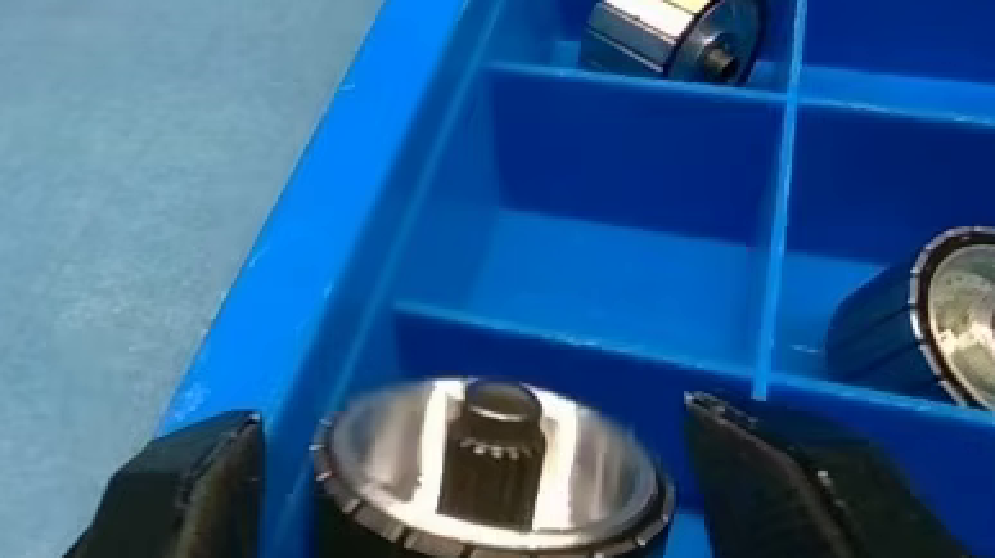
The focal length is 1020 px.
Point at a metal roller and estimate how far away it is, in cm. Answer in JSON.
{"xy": [680, 16], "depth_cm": 19.4}
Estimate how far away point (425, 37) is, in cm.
16.1
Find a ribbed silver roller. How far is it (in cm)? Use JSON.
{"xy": [492, 518], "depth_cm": 9.9}
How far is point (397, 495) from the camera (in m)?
0.102
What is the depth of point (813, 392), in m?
0.142
